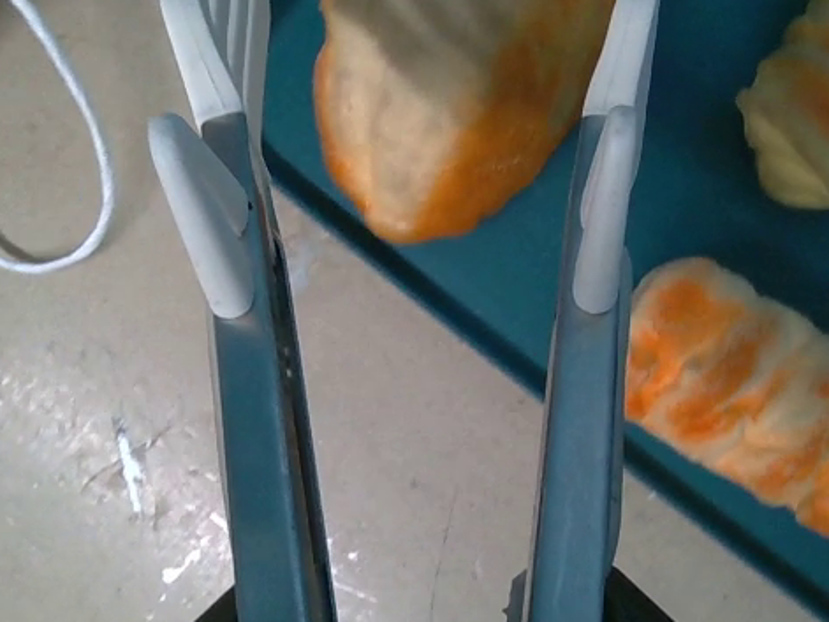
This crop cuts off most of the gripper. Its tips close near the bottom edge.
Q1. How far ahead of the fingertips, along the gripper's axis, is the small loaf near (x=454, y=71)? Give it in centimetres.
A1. 15.0 centimetres.

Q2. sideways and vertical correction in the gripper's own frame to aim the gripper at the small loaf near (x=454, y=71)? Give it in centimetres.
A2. Right by 0.6 centimetres, up by 5.6 centimetres.

